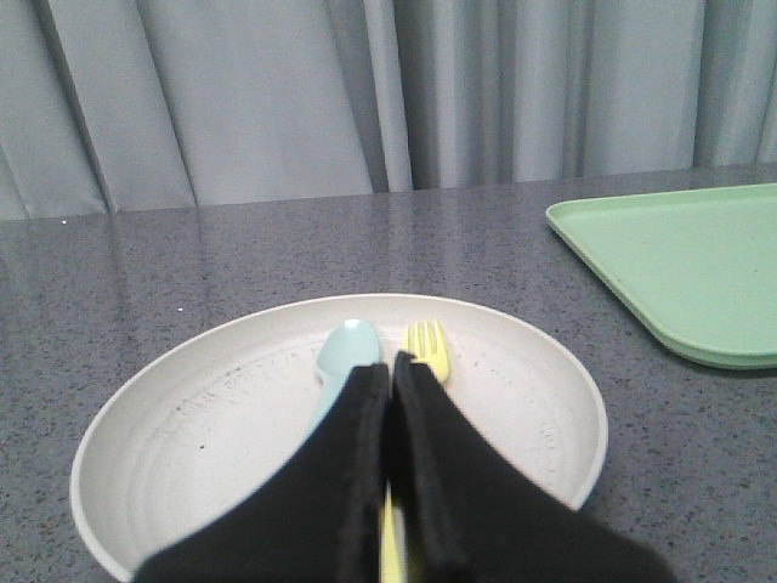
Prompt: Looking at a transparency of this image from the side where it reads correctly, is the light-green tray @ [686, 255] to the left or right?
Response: right

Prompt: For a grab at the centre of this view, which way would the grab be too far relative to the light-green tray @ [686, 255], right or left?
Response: left

